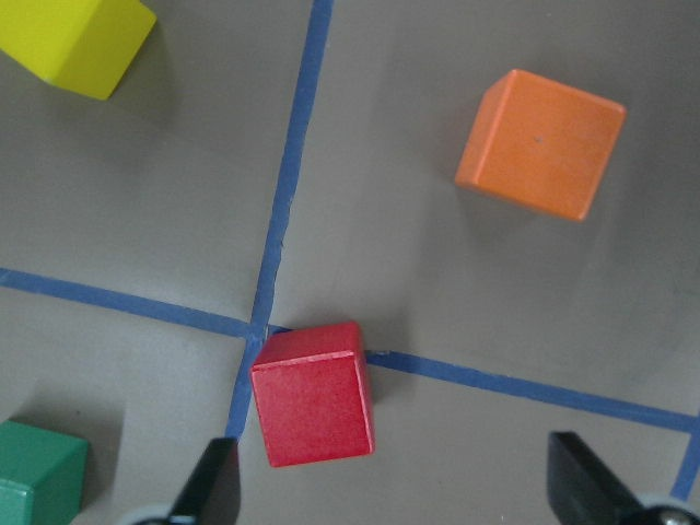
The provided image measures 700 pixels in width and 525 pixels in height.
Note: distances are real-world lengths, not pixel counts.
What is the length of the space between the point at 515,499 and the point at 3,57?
357 mm

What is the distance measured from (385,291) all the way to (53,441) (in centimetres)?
19.7

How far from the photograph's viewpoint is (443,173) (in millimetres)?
256

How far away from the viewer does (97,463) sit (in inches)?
11.13

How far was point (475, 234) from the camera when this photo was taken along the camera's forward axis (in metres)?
0.260

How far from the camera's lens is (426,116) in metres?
0.252

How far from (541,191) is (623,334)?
0.359 ft

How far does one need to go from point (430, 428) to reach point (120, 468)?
0.572ft

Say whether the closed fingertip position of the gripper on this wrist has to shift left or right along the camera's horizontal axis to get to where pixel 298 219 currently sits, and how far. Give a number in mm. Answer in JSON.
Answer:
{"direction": "left", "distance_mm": 41}

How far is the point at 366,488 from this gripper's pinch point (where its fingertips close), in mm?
140

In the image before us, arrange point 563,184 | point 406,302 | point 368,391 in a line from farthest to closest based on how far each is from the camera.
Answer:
point 406,302
point 368,391
point 563,184

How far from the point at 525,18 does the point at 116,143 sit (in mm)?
213

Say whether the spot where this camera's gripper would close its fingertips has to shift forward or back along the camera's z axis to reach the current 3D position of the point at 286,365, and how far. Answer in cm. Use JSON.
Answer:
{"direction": "forward", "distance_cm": 6.3}

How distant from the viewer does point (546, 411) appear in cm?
27.3

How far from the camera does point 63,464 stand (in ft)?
0.851

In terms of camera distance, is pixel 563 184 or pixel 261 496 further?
pixel 261 496

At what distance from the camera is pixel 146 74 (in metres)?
0.253

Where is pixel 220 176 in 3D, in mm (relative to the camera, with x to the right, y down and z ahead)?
(-70, -42, 259)

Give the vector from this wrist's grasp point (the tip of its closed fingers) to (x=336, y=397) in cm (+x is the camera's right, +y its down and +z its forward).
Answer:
(-2.0, 0.1, 6.3)

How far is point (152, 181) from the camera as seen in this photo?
0.853 ft

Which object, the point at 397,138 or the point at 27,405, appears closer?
the point at 397,138

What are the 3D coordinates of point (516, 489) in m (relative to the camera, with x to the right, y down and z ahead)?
(0.089, 0.128, 0.279)

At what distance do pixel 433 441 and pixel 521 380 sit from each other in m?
0.058

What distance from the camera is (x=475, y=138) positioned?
0.764 ft

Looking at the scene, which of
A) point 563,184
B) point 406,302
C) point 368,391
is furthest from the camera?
point 406,302

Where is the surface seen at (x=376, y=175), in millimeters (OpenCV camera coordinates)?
(10, -42, 257)

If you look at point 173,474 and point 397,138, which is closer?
point 397,138
